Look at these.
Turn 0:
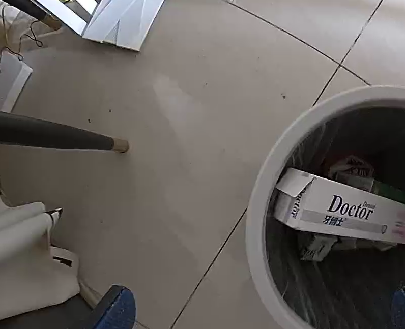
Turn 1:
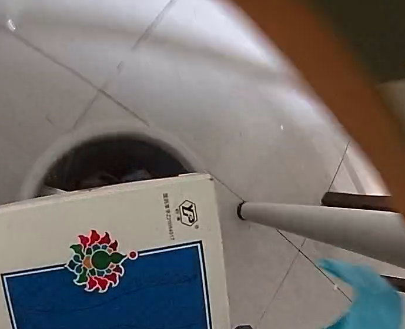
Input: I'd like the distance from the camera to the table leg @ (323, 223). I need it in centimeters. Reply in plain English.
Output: Around 55.7 cm.
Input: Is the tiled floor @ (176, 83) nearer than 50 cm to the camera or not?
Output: No
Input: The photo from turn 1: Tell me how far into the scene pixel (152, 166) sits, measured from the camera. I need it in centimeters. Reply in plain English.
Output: 47.4 cm from the camera.
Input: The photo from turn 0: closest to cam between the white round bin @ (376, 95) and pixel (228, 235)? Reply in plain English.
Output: The white round bin @ (376, 95), by the look of it.
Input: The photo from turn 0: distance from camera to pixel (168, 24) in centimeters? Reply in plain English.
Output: The depth is 52.6 cm.
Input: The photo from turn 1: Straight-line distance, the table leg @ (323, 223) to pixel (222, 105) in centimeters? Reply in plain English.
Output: That's roughly 33.9 cm.
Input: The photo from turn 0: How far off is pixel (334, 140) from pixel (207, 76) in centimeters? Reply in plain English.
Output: 27.6 cm or so.
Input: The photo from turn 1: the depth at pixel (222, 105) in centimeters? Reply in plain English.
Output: It's about 77.3 cm away.
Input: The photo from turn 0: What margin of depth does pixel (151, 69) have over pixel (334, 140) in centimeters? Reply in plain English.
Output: That's about 23.3 cm.
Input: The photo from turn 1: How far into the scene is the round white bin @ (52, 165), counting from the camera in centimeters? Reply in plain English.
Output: 37.6 cm or so.
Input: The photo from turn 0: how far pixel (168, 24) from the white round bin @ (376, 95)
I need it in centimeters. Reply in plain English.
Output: My estimate is 41.3 cm.
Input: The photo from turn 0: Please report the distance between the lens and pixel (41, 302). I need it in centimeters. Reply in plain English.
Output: Pixel (41, 302) sits about 41.2 cm away.
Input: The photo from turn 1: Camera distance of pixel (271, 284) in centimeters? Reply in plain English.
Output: Around 81.5 cm.
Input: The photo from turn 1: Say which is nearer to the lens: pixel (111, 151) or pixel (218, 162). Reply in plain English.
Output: Pixel (111, 151), it seems.
